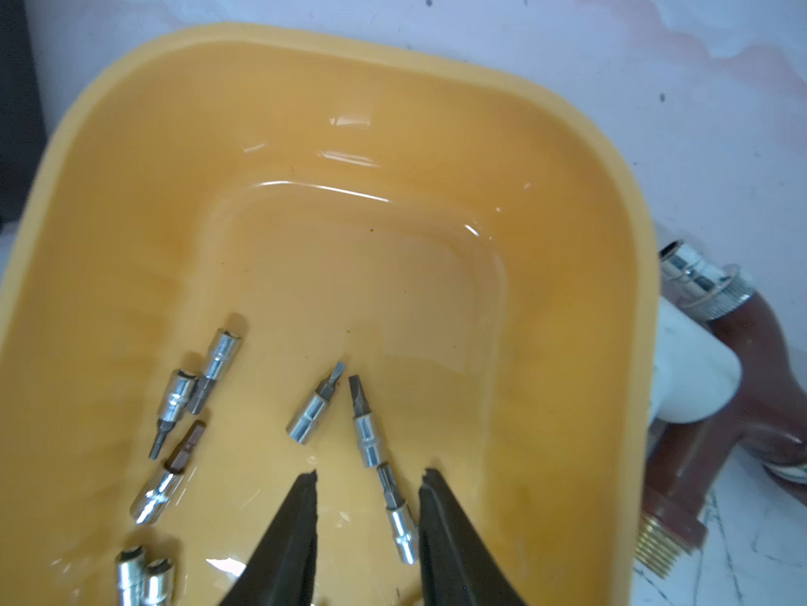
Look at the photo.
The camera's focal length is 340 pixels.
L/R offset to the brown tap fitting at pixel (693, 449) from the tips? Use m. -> Best guess: 0.119 meters right.
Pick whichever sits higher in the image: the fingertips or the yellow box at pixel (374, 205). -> The yellow box at pixel (374, 205) is higher in the image.
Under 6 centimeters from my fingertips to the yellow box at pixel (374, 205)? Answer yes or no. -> No
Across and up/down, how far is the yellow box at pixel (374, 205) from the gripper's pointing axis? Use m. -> Move the gripper 0.003 meters right and 0.054 meters up.
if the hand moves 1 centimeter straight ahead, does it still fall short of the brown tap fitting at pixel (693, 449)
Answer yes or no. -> Yes
